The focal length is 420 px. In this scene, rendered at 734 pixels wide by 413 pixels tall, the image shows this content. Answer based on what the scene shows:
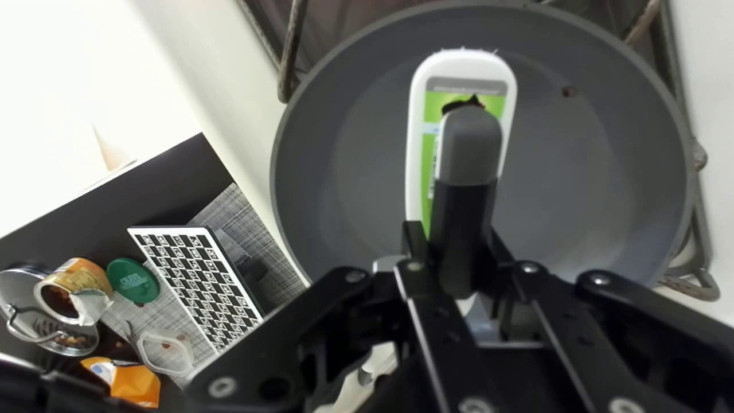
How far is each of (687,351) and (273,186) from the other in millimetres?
188

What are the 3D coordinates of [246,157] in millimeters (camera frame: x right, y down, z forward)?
(-91, -37, 309)

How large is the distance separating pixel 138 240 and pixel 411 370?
64.1cm

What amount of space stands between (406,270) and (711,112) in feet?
0.759

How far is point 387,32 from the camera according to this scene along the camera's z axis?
0.186m

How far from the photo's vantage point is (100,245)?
2.194ft

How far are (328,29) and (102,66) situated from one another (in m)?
1.410

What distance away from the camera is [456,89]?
0.149 m

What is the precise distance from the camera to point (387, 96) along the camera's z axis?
0.755ft

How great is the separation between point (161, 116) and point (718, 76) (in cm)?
148.6

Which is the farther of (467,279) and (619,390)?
(467,279)

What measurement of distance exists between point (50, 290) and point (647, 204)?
2.604 ft

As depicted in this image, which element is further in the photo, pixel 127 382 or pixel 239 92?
pixel 127 382

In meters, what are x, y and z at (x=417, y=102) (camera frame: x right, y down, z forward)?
(0.017, -0.038, 0.154)

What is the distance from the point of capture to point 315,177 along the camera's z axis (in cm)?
25.1

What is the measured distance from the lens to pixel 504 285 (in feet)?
0.428

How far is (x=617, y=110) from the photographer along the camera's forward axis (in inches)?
7.77

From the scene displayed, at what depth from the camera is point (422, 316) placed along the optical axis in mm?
97

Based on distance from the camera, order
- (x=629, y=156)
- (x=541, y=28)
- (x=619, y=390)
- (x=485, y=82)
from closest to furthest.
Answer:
(x=619, y=390), (x=485, y=82), (x=541, y=28), (x=629, y=156)

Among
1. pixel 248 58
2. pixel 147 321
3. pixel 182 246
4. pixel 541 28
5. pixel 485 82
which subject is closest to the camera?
pixel 485 82

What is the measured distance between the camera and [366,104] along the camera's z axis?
0.765 ft

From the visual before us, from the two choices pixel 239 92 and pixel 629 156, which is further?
pixel 239 92

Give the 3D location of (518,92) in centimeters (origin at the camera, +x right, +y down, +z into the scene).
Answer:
(7.7, -6.0, 22.0)
